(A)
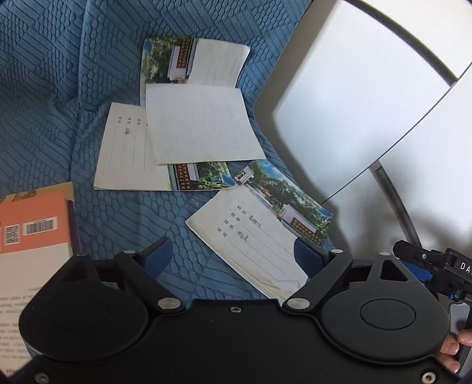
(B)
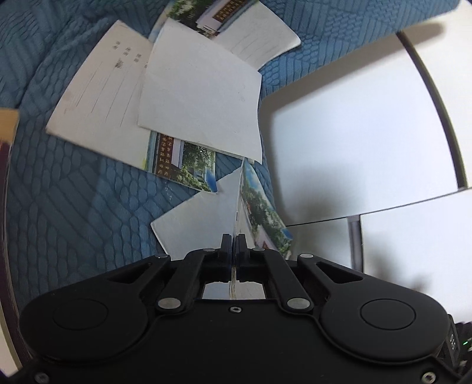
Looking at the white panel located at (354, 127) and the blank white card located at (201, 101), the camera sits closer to the blank white card.
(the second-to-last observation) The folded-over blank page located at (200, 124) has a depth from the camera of 364mm.
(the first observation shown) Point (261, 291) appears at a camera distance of 253mm.
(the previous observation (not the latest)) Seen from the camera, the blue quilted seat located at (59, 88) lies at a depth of 265mm.
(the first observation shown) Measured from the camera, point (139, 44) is 275mm away.
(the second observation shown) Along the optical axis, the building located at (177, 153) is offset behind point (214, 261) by 127mm.
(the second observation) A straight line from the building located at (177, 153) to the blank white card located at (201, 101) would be 85mm long.
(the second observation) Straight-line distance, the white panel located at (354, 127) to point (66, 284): 475mm.
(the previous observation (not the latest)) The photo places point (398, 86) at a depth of 285mm.
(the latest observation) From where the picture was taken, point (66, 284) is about 119mm away.
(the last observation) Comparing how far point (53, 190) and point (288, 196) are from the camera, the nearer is point (53, 190).
